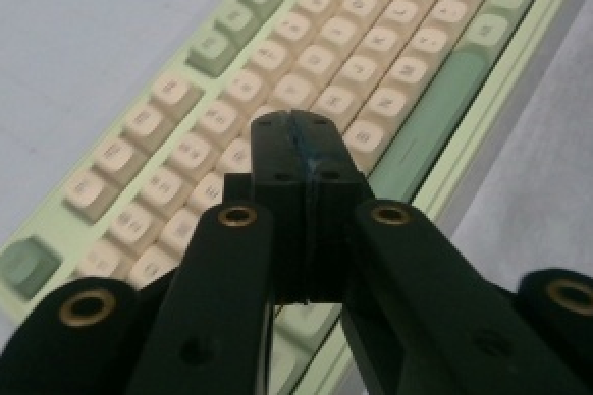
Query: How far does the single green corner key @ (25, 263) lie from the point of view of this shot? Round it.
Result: around 17 cm
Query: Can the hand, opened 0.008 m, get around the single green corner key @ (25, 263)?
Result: nope
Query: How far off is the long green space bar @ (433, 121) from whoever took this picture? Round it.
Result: around 18 cm
